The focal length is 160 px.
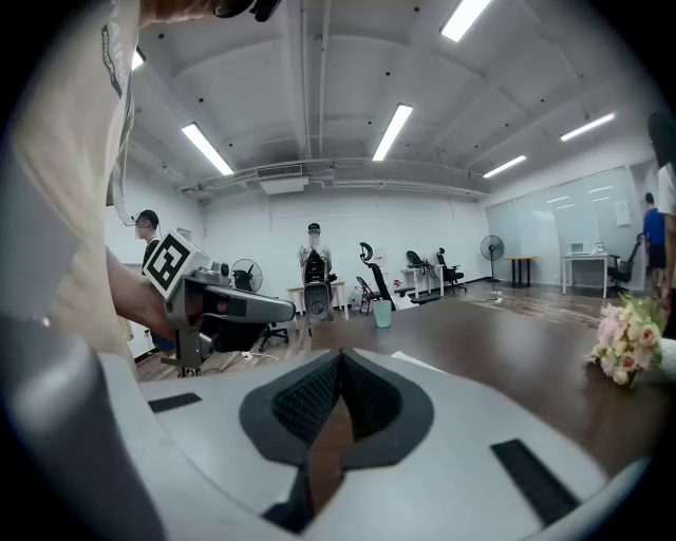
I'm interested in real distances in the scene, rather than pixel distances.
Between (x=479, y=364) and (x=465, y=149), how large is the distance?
4.916 meters

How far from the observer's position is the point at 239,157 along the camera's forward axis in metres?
2.401

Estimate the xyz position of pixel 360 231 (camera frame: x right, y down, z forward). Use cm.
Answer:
(44.5, -91.0, 366.7)

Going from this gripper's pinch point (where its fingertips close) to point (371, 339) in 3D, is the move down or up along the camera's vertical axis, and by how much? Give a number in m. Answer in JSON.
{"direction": "down", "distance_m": 0.195}

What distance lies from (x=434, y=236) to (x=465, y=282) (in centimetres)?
170.6

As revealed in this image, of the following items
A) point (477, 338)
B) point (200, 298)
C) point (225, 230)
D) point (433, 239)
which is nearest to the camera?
point (200, 298)

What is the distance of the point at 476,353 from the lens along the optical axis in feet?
1.055

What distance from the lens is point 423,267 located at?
11.413 ft

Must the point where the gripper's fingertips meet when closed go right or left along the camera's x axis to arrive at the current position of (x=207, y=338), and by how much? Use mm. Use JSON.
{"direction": "left", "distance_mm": 149}

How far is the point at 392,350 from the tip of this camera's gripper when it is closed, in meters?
0.422

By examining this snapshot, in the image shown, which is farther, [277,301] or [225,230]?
[225,230]

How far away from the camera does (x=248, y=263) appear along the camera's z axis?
10.406 ft

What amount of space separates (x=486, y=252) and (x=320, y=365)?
5831 mm

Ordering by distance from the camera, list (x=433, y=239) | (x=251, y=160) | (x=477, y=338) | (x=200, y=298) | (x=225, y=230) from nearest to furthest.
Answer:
(x=200, y=298) < (x=477, y=338) < (x=251, y=160) < (x=225, y=230) < (x=433, y=239)

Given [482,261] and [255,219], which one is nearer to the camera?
[255,219]

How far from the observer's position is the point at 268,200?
3.346 metres

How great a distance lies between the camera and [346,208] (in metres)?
3.625

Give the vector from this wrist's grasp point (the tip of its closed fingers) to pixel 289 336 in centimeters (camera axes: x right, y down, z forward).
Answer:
(-83.3, 101.7, 230.2)

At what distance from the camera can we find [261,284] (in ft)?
10.452

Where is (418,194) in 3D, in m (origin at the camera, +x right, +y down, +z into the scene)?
(2.097, -2.064, 3.859)

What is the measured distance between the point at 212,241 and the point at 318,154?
3140 mm

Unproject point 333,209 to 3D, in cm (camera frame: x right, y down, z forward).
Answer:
(-19.9, -142.4, 358.1)

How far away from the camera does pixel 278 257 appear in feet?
11.064

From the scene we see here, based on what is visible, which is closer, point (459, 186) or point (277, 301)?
point (277, 301)

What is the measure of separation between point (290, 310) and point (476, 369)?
0.427 metres

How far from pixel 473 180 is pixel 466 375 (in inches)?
230.62

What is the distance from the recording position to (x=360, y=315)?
10.326 ft
